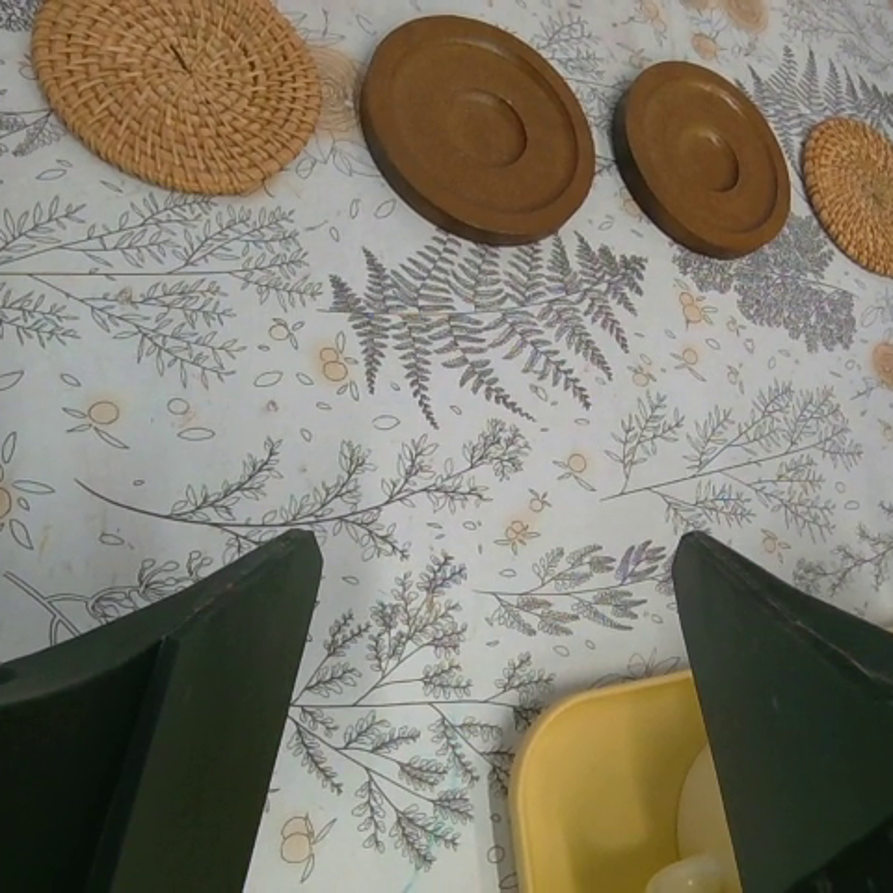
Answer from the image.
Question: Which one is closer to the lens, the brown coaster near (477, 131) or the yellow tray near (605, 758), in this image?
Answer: yellow tray

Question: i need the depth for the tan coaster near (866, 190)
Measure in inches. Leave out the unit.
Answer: 17.2

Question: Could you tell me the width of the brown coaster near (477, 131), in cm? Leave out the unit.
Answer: 10.7

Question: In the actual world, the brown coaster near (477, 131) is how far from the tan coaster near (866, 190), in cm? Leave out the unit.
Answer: 25.9

